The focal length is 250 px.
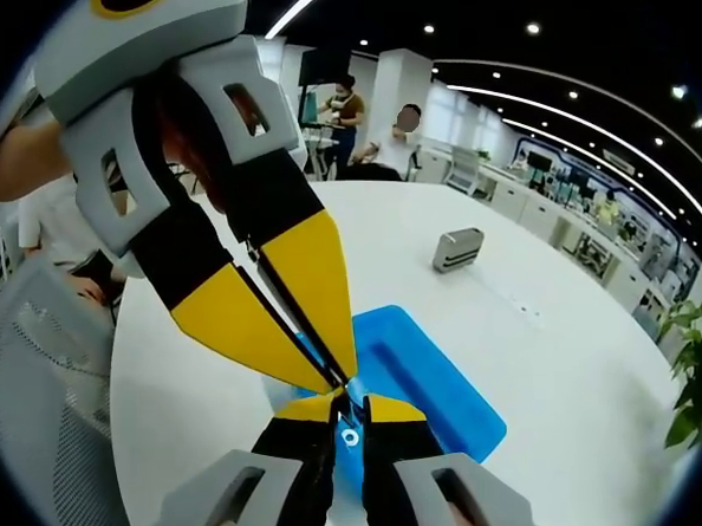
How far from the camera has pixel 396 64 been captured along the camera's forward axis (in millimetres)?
2694

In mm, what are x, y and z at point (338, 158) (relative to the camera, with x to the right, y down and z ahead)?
(-121, -1031, 2321)

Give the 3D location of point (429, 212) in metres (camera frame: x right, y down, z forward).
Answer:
(0.232, -0.151, 0.701)

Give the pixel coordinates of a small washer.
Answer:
(350,435)

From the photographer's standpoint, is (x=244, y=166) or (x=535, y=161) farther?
(x=535, y=161)

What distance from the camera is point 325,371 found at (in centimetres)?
7.3

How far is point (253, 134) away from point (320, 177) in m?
2.348

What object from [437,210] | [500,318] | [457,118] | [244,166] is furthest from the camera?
[457,118]

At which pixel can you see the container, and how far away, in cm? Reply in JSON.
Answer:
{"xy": [428, 374], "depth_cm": 21.4}

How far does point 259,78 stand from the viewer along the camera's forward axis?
63 mm

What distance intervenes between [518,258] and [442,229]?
22.5 centimetres

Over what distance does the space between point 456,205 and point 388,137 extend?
5.390 ft

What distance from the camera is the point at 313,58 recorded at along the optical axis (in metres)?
1.344

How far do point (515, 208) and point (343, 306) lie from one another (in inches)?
112.41

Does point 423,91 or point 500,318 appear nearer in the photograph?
point 500,318

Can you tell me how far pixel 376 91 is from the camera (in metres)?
3.137

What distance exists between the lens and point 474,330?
31.4cm

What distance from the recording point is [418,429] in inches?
2.74

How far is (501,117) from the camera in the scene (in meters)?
4.602
